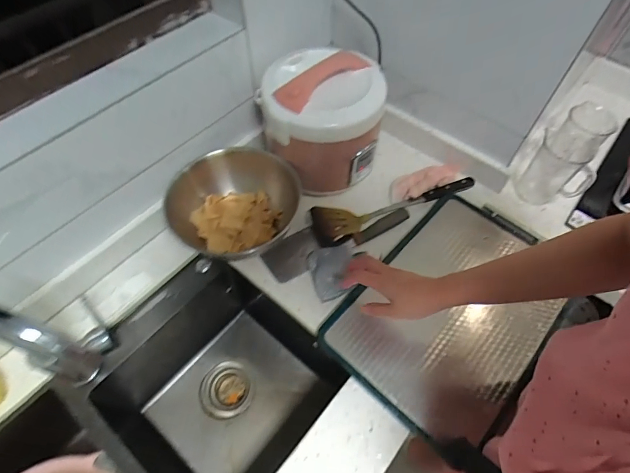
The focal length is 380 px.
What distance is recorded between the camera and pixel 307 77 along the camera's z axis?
0.639 meters

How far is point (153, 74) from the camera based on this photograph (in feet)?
2.033

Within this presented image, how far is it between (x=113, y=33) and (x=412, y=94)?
0.563 m

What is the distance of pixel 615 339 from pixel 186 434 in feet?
2.417

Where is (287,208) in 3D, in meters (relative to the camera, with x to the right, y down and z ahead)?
(-0.059, -0.060, 0.825)

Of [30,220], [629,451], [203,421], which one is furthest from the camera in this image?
[203,421]

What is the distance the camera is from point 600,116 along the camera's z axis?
75.7cm

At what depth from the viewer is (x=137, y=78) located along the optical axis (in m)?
0.609

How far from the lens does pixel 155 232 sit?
726 millimetres

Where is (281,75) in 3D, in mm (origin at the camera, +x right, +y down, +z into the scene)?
(-61, -296, 704)

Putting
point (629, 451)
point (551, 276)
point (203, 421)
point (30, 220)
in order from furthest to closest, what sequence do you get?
point (203, 421)
point (30, 220)
point (551, 276)
point (629, 451)

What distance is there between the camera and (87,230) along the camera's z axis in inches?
31.59

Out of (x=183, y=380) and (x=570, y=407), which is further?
(x=183, y=380)

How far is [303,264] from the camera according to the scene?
0.724 meters

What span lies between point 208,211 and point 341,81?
13.47 inches

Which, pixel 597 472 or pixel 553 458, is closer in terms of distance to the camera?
pixel 597 472

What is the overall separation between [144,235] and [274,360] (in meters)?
0.379

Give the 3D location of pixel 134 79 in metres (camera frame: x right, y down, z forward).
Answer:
(-0.287, -0.250, 0.608)

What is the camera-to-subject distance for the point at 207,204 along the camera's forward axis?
0.760 m

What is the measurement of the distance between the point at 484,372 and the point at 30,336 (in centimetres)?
59.7

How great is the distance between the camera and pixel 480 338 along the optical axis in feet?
2.064
